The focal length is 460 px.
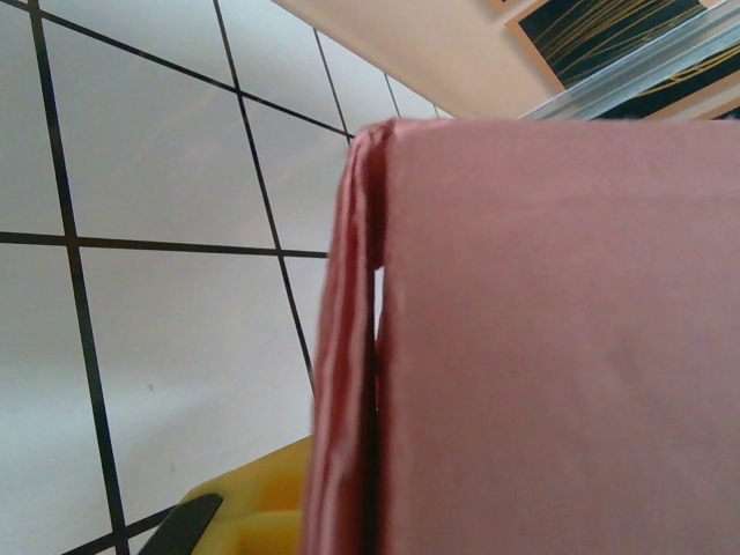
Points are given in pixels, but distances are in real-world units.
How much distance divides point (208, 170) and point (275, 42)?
0.461 ft

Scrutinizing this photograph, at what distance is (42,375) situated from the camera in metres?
0.141

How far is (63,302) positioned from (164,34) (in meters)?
0.157

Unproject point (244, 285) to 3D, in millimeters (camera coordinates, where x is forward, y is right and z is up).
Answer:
(217, -58, -2)

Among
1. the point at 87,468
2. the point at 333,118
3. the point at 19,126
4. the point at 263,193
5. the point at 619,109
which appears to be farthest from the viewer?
the point at 619,109

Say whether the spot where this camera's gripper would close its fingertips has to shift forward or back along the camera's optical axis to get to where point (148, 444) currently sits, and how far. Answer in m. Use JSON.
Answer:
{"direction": "forward", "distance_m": 0.064}

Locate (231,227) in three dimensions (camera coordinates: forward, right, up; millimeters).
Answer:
(223, -66, 26)

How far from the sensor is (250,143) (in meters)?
0.255

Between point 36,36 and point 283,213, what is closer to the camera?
point 36,36

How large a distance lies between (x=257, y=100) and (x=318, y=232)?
3.47 inches

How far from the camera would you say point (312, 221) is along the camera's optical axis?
0.900ft

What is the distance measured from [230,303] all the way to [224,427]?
2.13 inches

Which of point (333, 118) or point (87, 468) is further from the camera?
point (333, 118)

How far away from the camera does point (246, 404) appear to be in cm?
19.4

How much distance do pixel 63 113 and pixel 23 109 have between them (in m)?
0.013

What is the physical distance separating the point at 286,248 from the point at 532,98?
1.770ft

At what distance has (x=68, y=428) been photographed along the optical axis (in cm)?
14.1

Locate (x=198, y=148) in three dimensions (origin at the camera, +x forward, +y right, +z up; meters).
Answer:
(0.224, -0.083, 0.065)

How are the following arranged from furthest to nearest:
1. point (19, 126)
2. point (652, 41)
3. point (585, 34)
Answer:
1. point (652, 41)
2. point (585, 34)
3. point (19, 126)

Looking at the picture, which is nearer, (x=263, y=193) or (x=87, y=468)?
(x=87, y=468)

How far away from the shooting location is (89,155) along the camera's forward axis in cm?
17.8

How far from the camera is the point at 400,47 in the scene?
0.459m

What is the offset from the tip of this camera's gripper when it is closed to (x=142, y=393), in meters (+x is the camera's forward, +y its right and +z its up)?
(0.069, -0.082, -0.006)

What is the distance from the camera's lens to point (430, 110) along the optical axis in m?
0.506

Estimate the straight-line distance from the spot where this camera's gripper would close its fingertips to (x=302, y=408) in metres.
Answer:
0.131

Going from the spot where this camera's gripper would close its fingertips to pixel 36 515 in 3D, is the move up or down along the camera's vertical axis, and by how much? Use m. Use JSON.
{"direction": "down", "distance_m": 0.032}

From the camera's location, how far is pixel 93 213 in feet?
0.563
